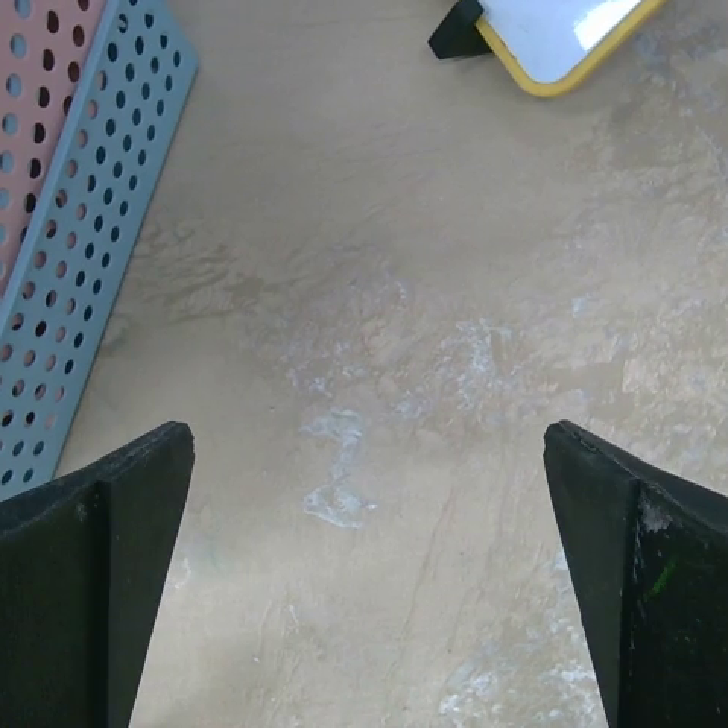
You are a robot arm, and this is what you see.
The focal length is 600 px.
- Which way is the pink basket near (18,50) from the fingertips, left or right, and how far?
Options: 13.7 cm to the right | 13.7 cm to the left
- 13.7 cm to the left
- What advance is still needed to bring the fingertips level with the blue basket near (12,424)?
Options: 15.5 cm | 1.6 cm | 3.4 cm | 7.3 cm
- 7.3 cm
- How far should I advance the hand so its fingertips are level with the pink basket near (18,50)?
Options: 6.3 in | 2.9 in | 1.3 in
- 6.3 in
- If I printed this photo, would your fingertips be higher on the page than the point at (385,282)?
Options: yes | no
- no
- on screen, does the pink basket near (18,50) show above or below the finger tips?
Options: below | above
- above
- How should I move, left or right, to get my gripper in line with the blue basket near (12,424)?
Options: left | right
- left
